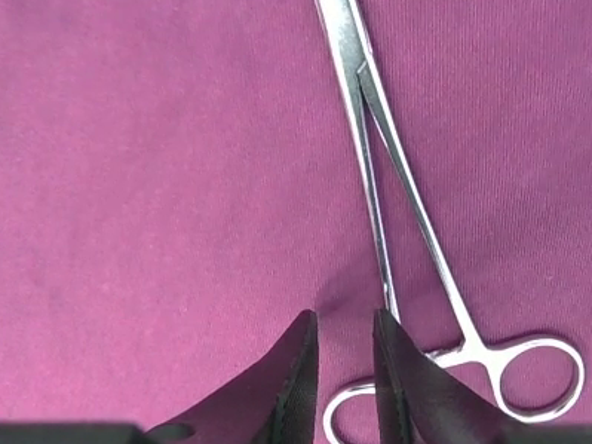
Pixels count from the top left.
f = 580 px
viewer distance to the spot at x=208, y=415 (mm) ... 81
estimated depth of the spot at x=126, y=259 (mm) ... 148
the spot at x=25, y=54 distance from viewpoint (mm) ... 127
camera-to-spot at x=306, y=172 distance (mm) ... 135
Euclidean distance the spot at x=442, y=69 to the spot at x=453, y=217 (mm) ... 36
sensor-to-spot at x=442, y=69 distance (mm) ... 123
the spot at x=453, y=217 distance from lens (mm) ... 138
